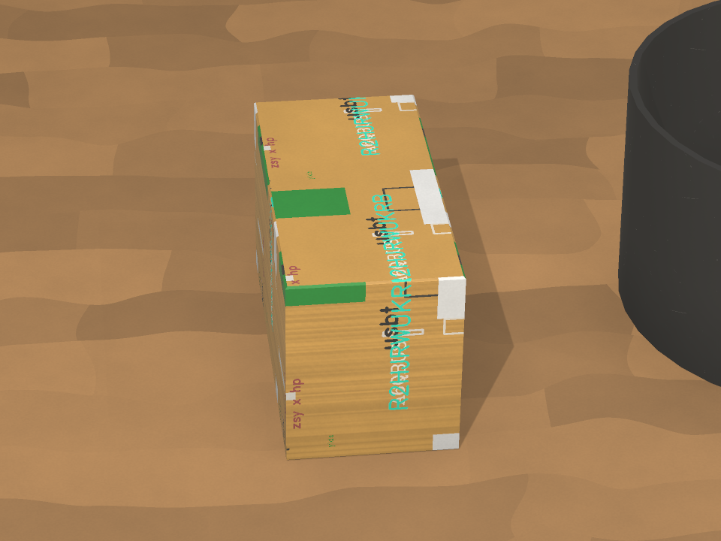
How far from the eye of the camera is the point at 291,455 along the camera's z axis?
869 mm

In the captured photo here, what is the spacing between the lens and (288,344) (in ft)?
2.758

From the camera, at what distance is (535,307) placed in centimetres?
95.5

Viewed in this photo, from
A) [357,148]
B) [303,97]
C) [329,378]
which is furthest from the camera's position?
[303,97]

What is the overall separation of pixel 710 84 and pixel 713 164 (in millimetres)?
134

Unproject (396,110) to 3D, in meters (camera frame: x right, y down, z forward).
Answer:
(0.014, -0.063, 0.932)

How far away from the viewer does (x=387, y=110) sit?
3.056 feet

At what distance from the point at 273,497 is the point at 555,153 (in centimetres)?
27.2

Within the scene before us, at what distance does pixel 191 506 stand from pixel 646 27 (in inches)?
16.66

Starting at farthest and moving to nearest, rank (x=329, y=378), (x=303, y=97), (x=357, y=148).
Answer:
1. (x=303, y=97)
2. (x=357, y=148)
3. (x=329, y=378)

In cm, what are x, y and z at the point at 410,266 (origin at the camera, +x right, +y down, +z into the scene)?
(1.8, -0.1, 83.9)

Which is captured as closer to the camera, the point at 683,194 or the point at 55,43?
the point at 683,194

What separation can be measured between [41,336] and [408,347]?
16.7 centimetres

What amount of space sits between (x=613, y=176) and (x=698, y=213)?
16.3 cm

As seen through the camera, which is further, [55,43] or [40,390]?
[55,43]

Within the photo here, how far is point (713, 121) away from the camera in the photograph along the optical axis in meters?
1.003

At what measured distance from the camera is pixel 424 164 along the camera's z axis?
897 mm

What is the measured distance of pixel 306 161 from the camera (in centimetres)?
89.8

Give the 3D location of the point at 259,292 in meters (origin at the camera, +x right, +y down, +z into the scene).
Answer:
(-0.041, 0.009, 0.962)

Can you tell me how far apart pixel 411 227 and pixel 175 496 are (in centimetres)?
13.0

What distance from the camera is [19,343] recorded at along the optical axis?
0.930 meters

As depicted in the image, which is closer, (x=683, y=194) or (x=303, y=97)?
(x=683, y=194)

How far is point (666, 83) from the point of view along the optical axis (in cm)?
97.2
